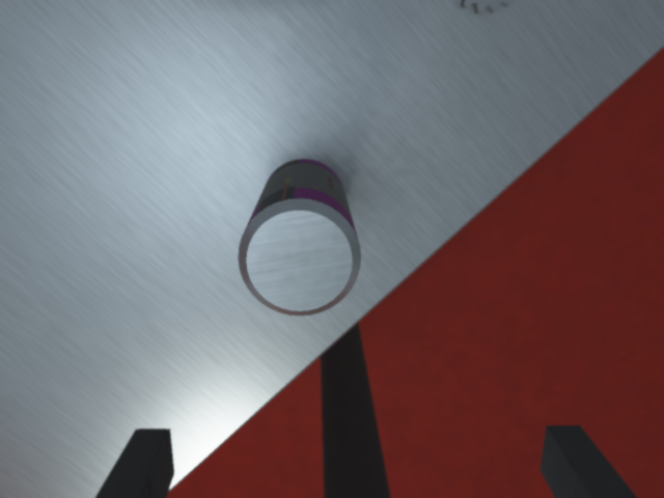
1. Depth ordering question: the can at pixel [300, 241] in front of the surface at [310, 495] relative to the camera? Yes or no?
yes
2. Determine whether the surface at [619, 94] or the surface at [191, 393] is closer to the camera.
the surface at [191, 393]
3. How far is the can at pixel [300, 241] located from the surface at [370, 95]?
15.1 centimetres
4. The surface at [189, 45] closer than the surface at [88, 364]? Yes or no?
yes
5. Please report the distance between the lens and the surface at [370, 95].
35.2 centimetres
